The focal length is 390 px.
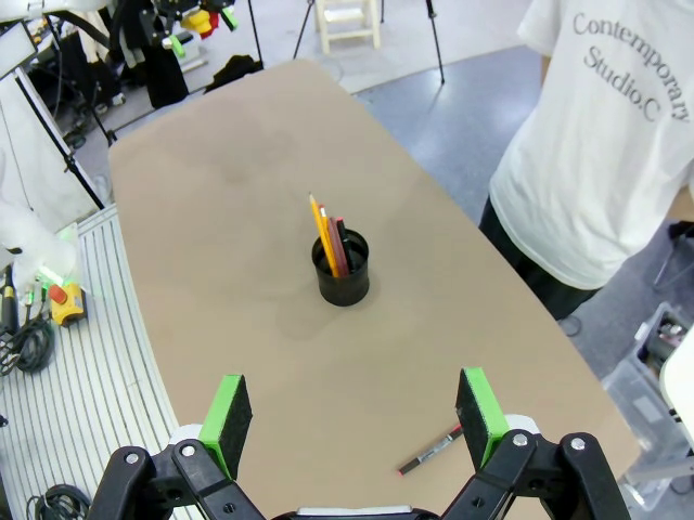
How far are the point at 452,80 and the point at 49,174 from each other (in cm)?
250.7

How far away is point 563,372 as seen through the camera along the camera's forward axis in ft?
1.775

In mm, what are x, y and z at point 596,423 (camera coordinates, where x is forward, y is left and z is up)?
(495, -389, -238)

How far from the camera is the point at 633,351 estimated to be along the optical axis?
1.267 meters

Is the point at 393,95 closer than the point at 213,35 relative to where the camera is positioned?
Yes

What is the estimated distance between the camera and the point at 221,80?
6.769 ft

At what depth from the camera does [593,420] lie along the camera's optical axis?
1.631 feet

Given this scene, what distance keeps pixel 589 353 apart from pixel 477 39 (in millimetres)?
2499

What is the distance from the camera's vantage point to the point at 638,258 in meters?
1.644

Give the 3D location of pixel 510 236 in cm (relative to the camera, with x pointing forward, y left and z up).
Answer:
(77.7, -34.2, 7.1)

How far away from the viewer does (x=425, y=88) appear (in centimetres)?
234.1

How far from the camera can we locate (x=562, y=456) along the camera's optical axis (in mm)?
84

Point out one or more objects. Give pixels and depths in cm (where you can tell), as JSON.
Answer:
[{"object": "yellow-orange pencil", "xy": [320, 225]}, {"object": "reddish-pink pen", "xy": [337, 245], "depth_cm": 57.2}]

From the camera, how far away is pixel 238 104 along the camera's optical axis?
2.962 ft

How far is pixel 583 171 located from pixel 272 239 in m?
0.549

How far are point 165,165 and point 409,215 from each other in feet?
1.831

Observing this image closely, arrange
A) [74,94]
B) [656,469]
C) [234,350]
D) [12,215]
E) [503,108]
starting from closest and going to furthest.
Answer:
[234,350]
[12,215]
[656,469]
[503,108]
[74,94]

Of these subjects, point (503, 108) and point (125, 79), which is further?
point (125, 79)
